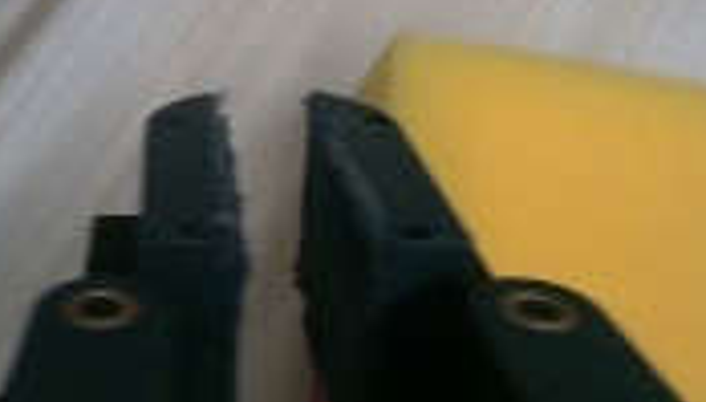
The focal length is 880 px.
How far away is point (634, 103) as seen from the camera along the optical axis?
0.429 ft

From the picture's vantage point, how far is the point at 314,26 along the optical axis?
153 millimetres

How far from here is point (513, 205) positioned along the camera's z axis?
118 mm

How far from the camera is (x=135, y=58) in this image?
5.60 inches

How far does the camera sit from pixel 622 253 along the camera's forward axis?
0.125m

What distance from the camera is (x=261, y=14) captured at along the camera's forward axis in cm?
15.1

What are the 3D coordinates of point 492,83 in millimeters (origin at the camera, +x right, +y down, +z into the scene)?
(18, -16, 125)

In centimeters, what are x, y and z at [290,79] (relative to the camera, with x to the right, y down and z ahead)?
(-1.1, -2.1, 14.9)

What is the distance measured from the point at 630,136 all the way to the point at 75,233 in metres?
0.082

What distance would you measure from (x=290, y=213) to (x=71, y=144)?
3.7cm

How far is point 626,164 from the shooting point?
12.8cm

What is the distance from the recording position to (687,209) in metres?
0.129

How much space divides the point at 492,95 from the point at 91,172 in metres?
0.062

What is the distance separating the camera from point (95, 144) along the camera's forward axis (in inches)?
5.41

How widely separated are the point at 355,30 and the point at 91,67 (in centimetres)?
4.6

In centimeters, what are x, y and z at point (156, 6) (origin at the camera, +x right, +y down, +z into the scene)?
(-3.4, -3.3, 14.5)
